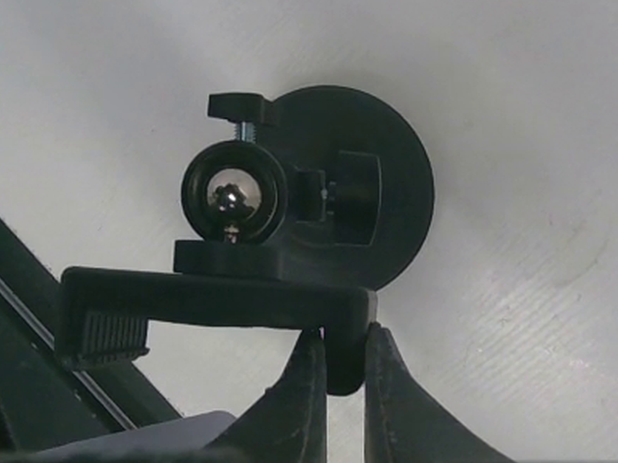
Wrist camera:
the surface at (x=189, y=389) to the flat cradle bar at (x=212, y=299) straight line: 22.1 centimeters
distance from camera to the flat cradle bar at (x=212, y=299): 14.4 centimeters
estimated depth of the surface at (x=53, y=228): 36.0 centimeters
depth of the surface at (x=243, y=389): 34.0 centimeters
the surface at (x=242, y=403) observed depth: 34.0 centimeters
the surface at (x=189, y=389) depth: 34.6 centimeters
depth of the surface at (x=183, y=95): 34.0 centimeters
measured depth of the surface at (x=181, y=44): 33.9 centimeters
